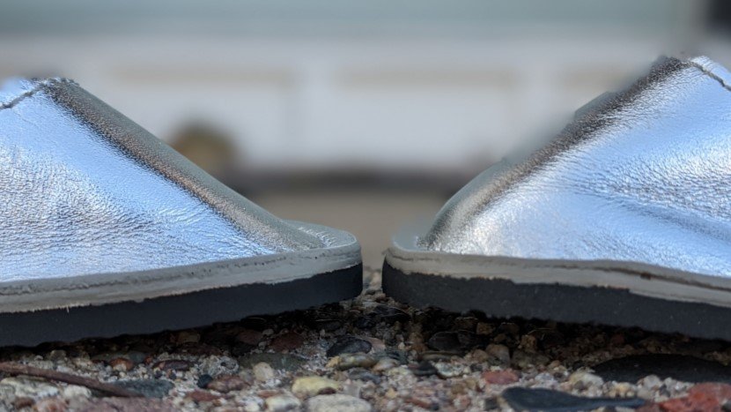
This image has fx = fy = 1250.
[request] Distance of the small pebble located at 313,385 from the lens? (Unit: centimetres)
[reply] 34
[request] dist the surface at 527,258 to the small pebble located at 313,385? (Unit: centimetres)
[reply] 7
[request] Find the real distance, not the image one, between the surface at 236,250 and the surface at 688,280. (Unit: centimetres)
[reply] 12
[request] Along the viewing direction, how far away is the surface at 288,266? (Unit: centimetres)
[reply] 35
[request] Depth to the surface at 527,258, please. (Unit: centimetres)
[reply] 34
